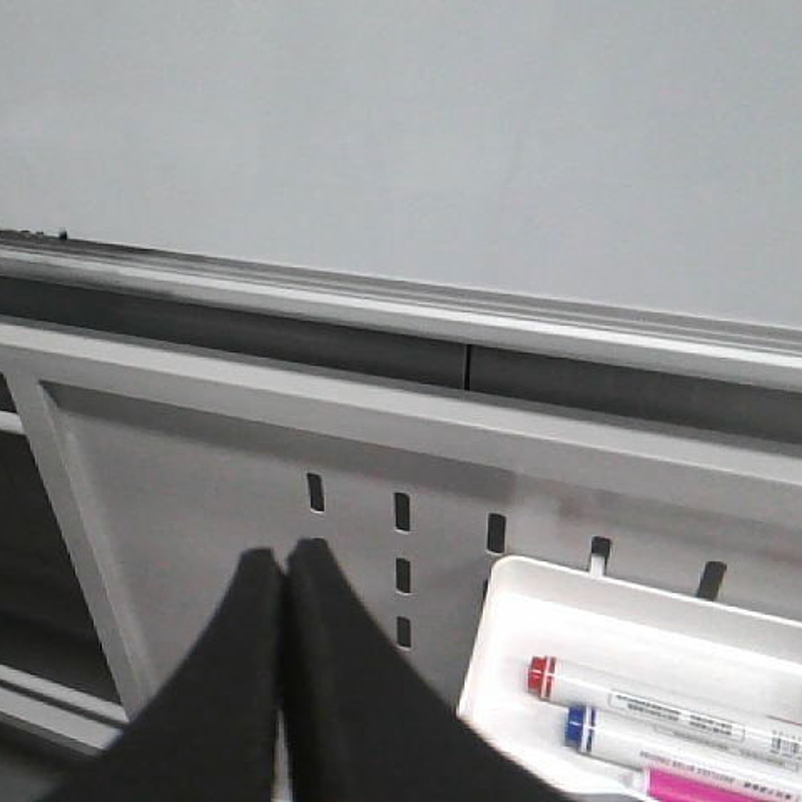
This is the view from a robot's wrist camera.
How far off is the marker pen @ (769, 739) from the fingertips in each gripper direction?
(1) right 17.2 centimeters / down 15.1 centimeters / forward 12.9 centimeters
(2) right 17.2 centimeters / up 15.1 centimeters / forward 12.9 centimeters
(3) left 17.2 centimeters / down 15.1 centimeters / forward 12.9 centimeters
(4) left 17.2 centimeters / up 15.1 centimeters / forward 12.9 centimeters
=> 1
